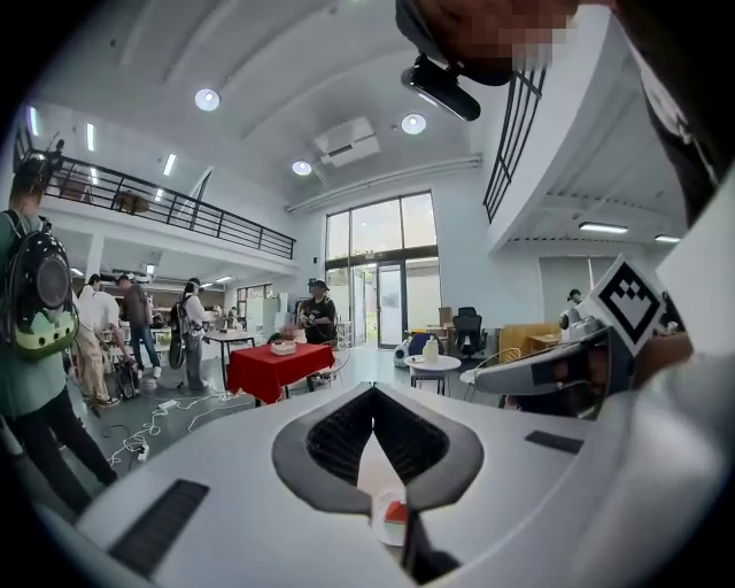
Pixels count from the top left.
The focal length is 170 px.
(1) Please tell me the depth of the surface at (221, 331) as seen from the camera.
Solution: 2.51 m.
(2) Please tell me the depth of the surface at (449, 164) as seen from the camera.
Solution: 3.45 m.
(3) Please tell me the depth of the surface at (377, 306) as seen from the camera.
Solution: 4.60 m.
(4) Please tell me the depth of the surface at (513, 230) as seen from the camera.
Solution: 2.16 m.
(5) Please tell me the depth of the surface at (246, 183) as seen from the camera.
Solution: 3.85 m.
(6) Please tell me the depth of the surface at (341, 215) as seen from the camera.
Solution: 5.25 m.
